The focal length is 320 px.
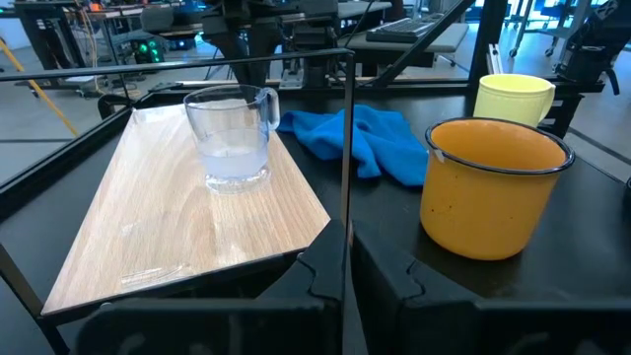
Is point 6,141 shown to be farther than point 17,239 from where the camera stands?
Yes

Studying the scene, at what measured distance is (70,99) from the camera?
343.3 cm

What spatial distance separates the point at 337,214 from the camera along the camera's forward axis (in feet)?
1.15

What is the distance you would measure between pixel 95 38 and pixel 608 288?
4694mm

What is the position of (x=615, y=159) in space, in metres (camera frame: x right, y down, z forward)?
(2.147, -0.153, 2.278)

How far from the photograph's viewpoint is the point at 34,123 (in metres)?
2.98

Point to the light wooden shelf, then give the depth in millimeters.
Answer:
[197, 227], 271 millimeters

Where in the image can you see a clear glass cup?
[232, 138]

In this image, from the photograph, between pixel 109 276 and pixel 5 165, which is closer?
pixel 109 276

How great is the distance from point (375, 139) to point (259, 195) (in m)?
0.21

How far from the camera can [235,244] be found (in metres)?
0.25

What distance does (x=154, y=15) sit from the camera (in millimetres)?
292

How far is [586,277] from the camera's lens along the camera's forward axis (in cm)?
26.4

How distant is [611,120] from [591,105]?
0.43 metres

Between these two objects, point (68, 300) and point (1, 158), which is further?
point (1, 158)

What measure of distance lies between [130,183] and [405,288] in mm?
346

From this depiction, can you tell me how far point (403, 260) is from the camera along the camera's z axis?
0.241ft

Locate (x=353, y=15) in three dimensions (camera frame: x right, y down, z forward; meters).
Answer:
(0.116, -0.541, 1.041)

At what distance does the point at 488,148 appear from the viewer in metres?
0.31
